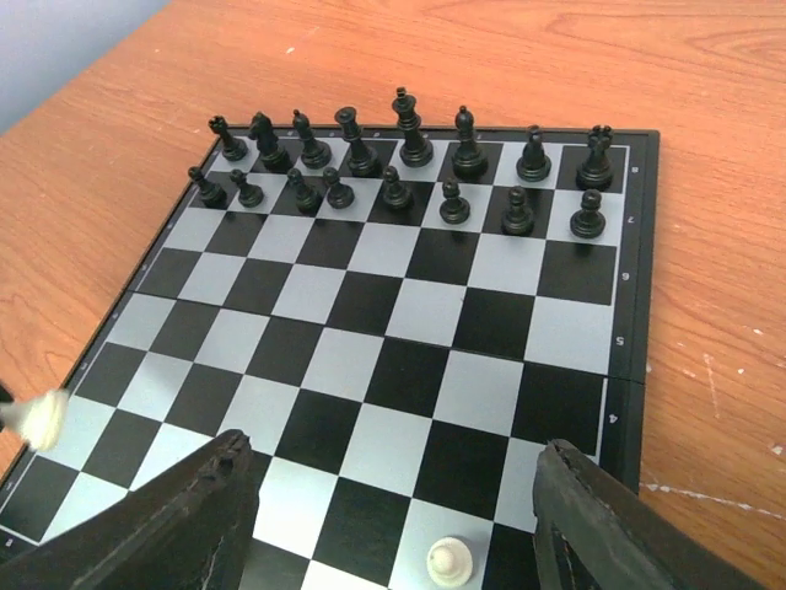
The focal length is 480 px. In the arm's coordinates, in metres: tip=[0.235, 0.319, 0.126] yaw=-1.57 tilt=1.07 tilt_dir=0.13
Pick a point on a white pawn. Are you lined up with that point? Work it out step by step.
White pawn: pixel (448, 562)
Where the gripper would land, going straight down: (464, 523)
Error right in the image ≈ -0.006 m
Error up in the image ≈ -0.012 m
Image right, in the arm's axes = (cos(yaw), sin(yaw)) = (cos(-1.57), sin(-1.57)) = (0.001, -1.000)
Image up, in the arm's axes = (-sin(yaw), cos(yaw)) = (1.000, 0.001)
Move = error right · image right + error up · image up = -0.006 · (0.001, -1.000) + (-0.012) · (1.000, 0.001) = (-0.012, 0.006) m
Goal = tip + move = (0.235, 0.319) + (-0.012, 0.006) = (0.223, 0.325) m
Distance to move = √((-0.012)² + 0.006²) = 0.013 m
Lined up (within 0.02 m)? 0.013 < 0.02, so yes
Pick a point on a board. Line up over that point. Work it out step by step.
Board: pixel (399, 357)
Where the gripper would land, going straight down: (464, 523)
Error right in the image ≈ -0.024 m
Error up in the image ≈ 0.069 m
Image right, in the arm's axes = (cos(yaw), sin(yaw)) = (cos(-1.57), sin(-1.57)) = (0.001, -1.000)
Image up, in the arm's axes = (-sin(yaw), cos(yaw)) = (1.000, 0.001)
Move = error right · image right + error up · image up = -0.024 · (0.001, -1.000) + 0.069 · (1.000, 0.001) = (0.069, 0.024) m
Goal = tip + move = (0.235, 0.319) + (0.069, 0.024) = (0.304, 0.343) m
Distance to move = √(0.069² + 0.024²) = 0.073 m
Already lined up (within 0.02 m)? 0.073 ≥ 0.02, so no
